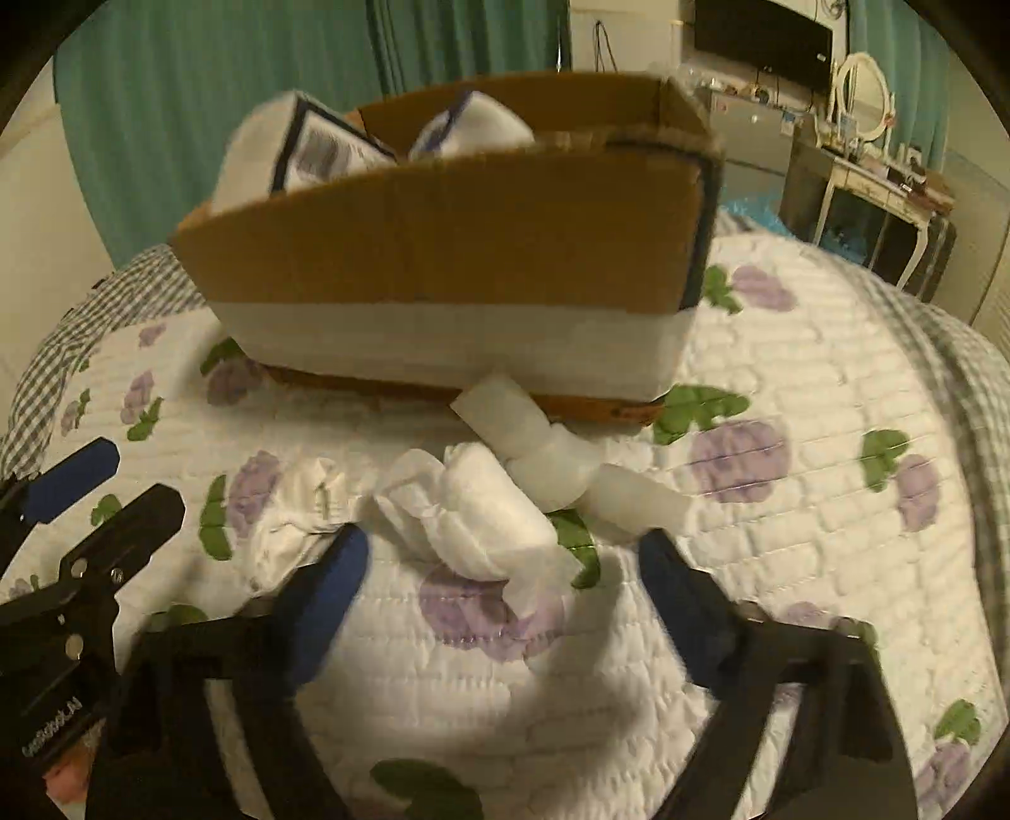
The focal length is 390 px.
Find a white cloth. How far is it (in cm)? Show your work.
Position in the image: (461, 511)
Endpoints: (440, 559), (520, 491)
Apparent size = √((520 - 440)² + (559 - 491)²) = 105 px
Actual size ≈ 3.3 cm
Depth = focal length × actual size / apparent size = 390 × 3.3 / 105 = 12.3 cm
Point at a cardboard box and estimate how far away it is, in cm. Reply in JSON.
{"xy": [552, 263], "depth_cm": 9.2}
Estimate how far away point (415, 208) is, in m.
0.085
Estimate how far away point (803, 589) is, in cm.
10.7
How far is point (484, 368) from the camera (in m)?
0.133
